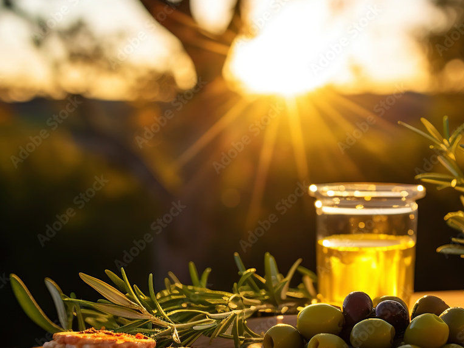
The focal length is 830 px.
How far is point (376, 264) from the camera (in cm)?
51.3
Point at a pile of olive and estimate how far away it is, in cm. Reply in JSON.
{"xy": [393, 344], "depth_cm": 37.3}
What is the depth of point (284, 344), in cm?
38.9
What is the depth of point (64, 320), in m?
0.42
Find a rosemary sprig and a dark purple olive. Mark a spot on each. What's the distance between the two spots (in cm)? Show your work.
Rosemary sprig: pixel (176, 303), depth ~ 46.2 cm
Dark purple olive: pixel (393, 316), depth ~ 38.2 cm
Offset across the image ~ 11.3 cm
Depth offset = 46.2 - 38.2 = 8.0 cm
Total distance = sqrt(offset across the image**2 + depth offset**2) = sqrt(11.3**2 + 8.0**2) = 13.8 cm
